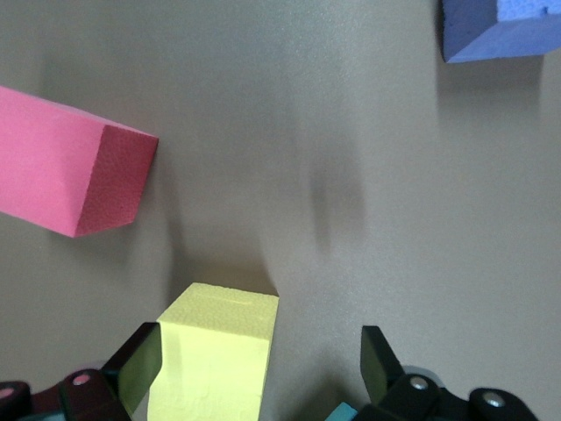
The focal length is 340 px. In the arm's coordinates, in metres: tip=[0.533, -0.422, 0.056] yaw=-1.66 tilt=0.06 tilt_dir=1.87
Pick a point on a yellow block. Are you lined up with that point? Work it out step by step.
Yellow block: pixel (216, 328)
Where the gripper would land: (262, 340)
Offset right in the image ≈ -0.023 m
Offset up in the image ≈ 0.006 m
Image right, in the arm's axes = (cos(yaw), sin(yaw)) = (cos(-1.66), sin(-1.66)) = (-0.089, -0.996)
Image up, in the arm's axes = (-sin(yaw), cos(yaw)) = (0.996, -0.089)
Move = offset right * image right + offset up * image up = -0.023 * (-0.089, -0.996) + 0.006 * (0.996, -0.089) = (0.008, 0.022) m
Goal = tip + move = (0.533, -0.422) + (0.008, 0.022) = (0.541, -0.400) m
Distance to move = sqrt(0.008^2 + 0.022^2) = 0.023 m
Lined up (within 0.02 m)? 0.023 >= 0.02, so no
